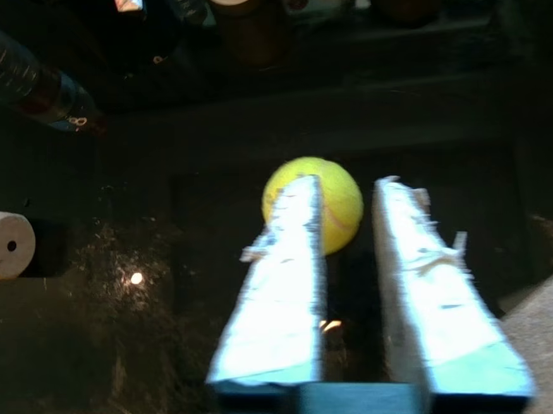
Relative to the camera, the spot at <199, 84> sits at a depth of 36.5 centimeters.
The camera is separated from the spot at <129, 342> by 32.9 centimeters.
The Euclidean distance from the spot at <317, 146> to the spot at <199, 84> measures 12.1 centimeters.
